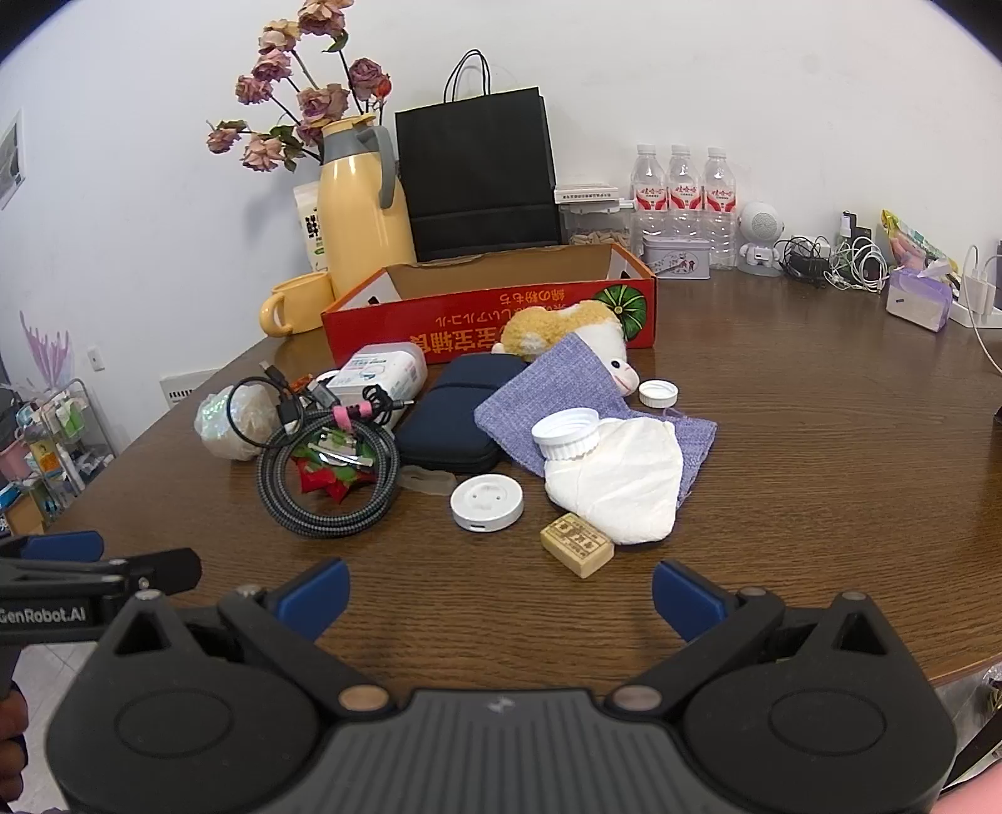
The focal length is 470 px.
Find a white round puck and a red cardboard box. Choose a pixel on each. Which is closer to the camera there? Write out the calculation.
White round puck: at (486, 501), depth: about 25.9 cm
Red cardboard box: at (489, 318), depth: about 42.6 cm
Compare the depths: 25.9 < 42.6
Closer: white round puck
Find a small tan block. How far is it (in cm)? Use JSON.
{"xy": [577, 543], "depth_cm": 21.9}
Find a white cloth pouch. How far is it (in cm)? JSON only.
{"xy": [619, 489], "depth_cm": 23.9}
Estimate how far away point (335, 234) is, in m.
0.61
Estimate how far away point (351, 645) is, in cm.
19.6
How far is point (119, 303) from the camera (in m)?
1.04
